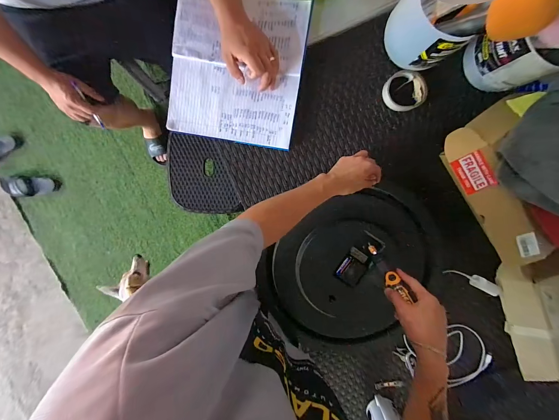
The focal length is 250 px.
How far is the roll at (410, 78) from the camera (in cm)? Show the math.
Endpoints: (381, 91), (428, 91)
Actual span ≈ 10.7 cm
Span in pixels = 428 - 381 = 47 px
Distance from the camera = focal length * actual span / span in pixels = 250 * 10.7 / 47 = 56.9 cm
